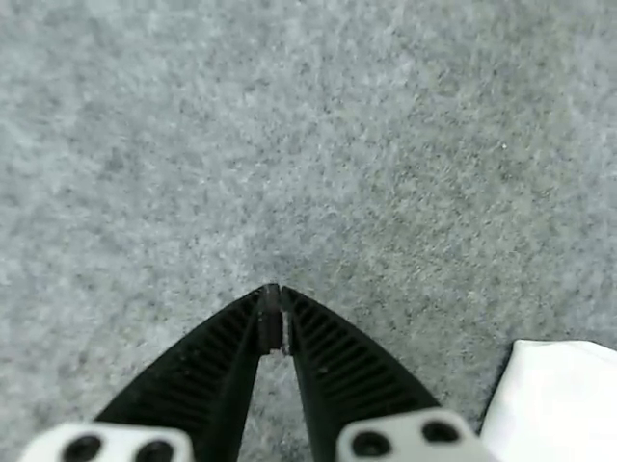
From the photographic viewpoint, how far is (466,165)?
133mm

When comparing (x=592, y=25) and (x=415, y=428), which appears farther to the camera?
(x=592, y=25)

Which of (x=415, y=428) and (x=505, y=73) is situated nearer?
(x=415, y=428)

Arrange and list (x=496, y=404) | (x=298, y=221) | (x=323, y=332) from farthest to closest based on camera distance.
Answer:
(x=496, y=404) > (x=298, y=221) > (x=323, y=332)

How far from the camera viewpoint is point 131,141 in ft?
0.393

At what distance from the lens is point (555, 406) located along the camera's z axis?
0.492ft

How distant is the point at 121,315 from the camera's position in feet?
0.429

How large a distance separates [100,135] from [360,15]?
77mm

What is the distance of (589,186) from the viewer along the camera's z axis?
140mm

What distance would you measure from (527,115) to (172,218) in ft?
0.359

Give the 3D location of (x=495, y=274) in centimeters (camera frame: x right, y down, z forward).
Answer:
(6.3, 1.6, 14.1)

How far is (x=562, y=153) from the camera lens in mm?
137

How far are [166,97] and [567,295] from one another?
140 mm

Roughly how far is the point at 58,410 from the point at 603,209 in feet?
0.599

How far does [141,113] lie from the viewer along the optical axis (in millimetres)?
117

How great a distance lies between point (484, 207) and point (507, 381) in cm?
6.0

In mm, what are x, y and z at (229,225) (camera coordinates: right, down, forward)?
(-19, 0, 126)

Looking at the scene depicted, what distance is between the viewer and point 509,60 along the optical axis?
5.07 inches

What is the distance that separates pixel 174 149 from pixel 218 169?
0.042 feet

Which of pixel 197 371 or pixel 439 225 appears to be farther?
pixel 439 225

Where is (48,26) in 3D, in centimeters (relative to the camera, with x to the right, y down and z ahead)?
(-6.3, -5.1, 11.2)

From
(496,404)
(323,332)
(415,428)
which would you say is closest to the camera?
(415,428)

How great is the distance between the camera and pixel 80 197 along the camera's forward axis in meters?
0.124
